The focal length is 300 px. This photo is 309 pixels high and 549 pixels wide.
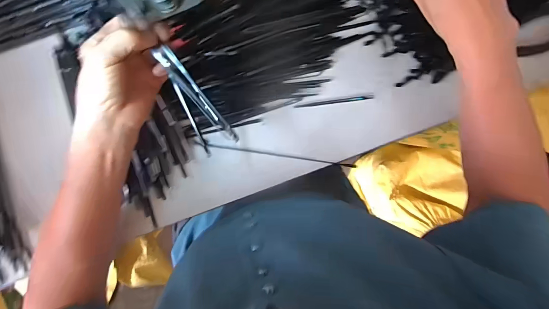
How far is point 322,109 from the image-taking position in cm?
36.4

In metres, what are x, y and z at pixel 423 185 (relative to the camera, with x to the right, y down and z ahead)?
(0.426, 0.087, 0.852)

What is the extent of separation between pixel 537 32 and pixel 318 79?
28.9 centimetres

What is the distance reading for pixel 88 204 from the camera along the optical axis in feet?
0.887

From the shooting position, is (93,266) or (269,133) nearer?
(93,266)

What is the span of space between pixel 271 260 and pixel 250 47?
233 millimetres

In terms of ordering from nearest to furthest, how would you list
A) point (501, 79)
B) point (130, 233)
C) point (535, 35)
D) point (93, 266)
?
point (501, 79) < point (93, 266) < point (130, 233) < point (535, 35)

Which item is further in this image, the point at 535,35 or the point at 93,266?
the point at 535,35

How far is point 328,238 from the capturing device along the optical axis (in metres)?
0.265

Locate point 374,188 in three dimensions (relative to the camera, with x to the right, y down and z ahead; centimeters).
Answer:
(32.9, 11.3, 98.2)

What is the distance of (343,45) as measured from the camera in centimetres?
36.2

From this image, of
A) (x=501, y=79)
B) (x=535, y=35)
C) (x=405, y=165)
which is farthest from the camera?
(x=405, y=165)

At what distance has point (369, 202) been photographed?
3.429ft

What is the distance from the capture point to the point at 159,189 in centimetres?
35.2

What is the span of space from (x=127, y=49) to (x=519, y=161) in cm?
36.0

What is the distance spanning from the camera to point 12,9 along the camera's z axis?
319 mm

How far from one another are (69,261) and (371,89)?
0.367 m

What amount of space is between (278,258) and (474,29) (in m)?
0.250

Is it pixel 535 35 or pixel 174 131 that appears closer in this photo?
pixel 174 131

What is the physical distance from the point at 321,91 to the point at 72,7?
0.292 m

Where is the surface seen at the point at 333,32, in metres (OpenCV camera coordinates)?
(0.071, -0.146, 0.358)

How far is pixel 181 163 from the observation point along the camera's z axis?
1.156 feet

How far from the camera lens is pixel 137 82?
274 millimetres
